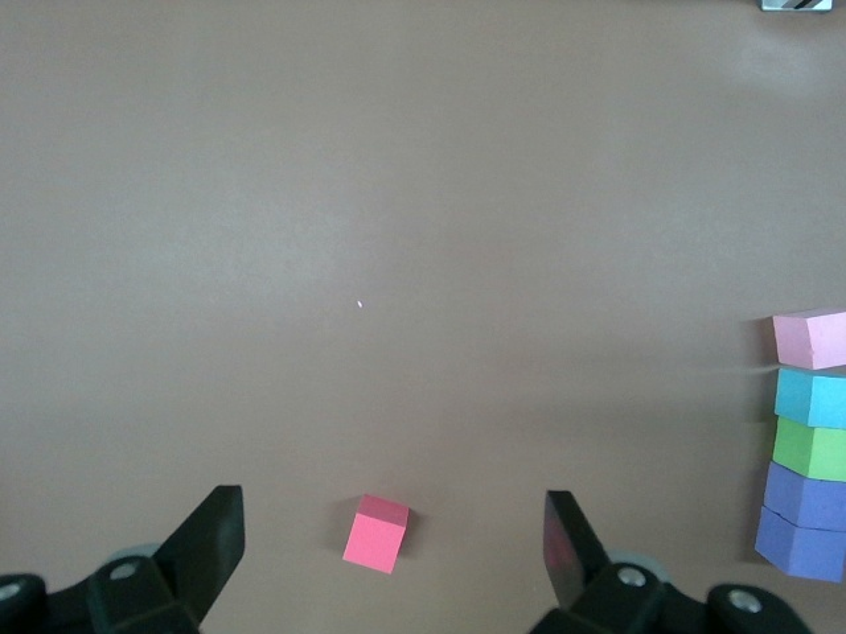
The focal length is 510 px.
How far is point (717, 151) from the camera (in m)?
0.622
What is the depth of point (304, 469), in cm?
65.0
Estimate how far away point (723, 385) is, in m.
0.638
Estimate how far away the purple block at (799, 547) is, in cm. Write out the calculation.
Actual size: about 5.7 cm
Opposite edges: (791, 575), (806, 528)
Size in pixels = sqrt((806 - 791)^2 + (575 - 528)^2) = 49 px
Distance = focal length * actual size / size in pixels = 510 * 5.7 / 49 = 59.3 cm
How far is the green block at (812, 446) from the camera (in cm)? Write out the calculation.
Actual size: about 5.7 cm
Opposite edges: (806, 476), (816, 428)
Size in pixels = sqrt((816 - 806)^2 + (476 - 428)^2) = 49 px
Distance = focal length * actual size / size in pixels = 510 * 5.7 / 49 = 59.3 cm
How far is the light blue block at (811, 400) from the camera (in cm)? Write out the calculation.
Actual size: about 6.2 cm
Opposite edges: (809, 426), (815, 372)
Size in pixels = sqrt((815 - 809)^2 + (426 - 372)^2) = 54 px
Distance = focal length * actual size / size in pixels = 510 * 6.2 / 54 = 58.6 cm
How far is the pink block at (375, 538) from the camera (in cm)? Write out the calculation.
Actual size: about 7.7 cm
Opposite edges: (367, 565), (387, 501)
Size in pixels = sqrt((387 - 367)^2 + (565 - 501)^2) = 67 px
Distance = focal length * actual size / size in pixels = 510 * 7.7 / 67 = 58.6 cm
